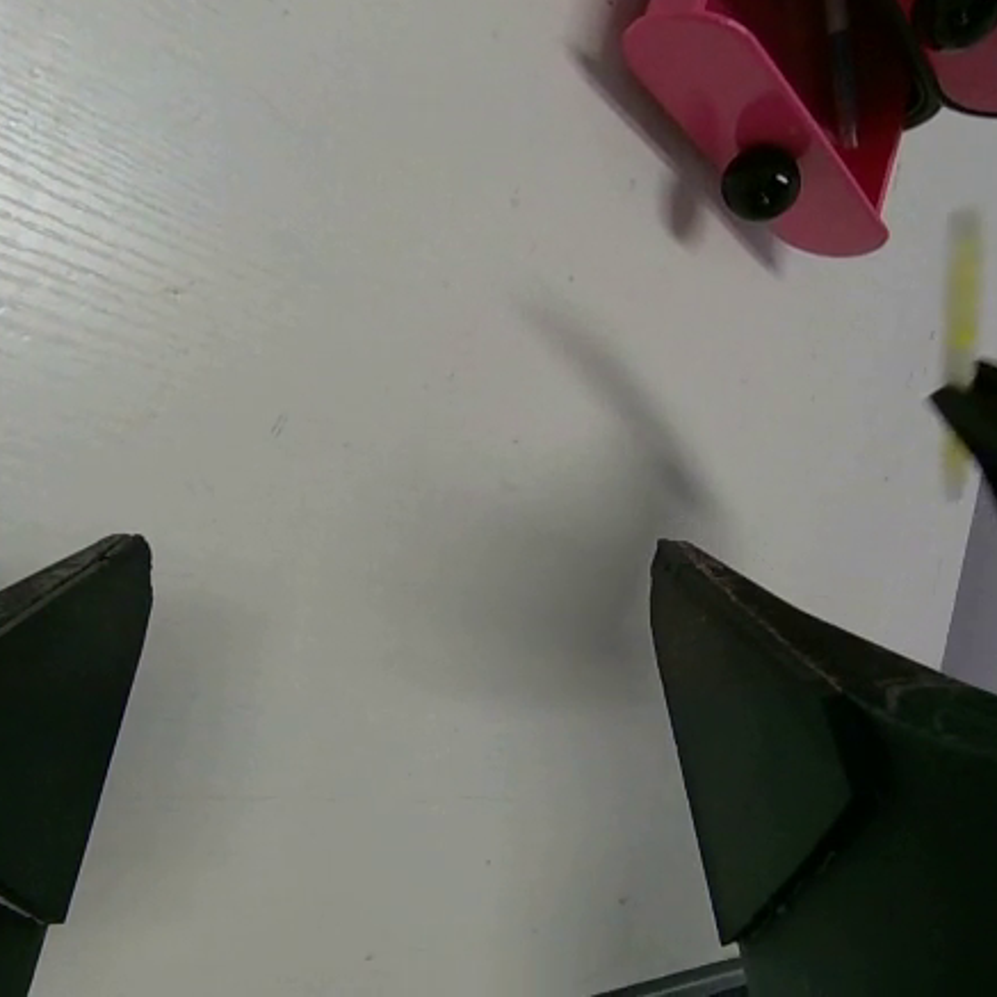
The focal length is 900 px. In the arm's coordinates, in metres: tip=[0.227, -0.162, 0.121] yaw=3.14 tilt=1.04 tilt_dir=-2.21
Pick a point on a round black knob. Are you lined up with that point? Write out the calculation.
Round black knob: pixel (959, 5)
Spot straight below the gripper: (105, 487)
Offset right in the picture ≈ 0.275 m
Offset up in the picture ≈ 0.158 m
Picture right, in the arm's axes = (cos(yaw), sin(yaw)) = (cos(3.14), sin(3.14)) = (-1.000, 0.002)
Picture up, in the arm's axes = (-sin(yaw), cos(yaw)) = (-0.002, -1.000)
Move = offset right · picture right + offset up · picture up = 0.275 · (-1.000, 0.002) + 0.158 · (-0.002, -1.000) = (-0.275, -0.157) m
Goal = tip + move = (0.227, -0.162) + (-0.275, -0.157) = (-0.048, -0.319) m
Length of the move = √((-0.275)² + (-0.157)²) = 0.317 m
Lined up (within 0.02 m)? 0.317 ≥ 0.02, so no
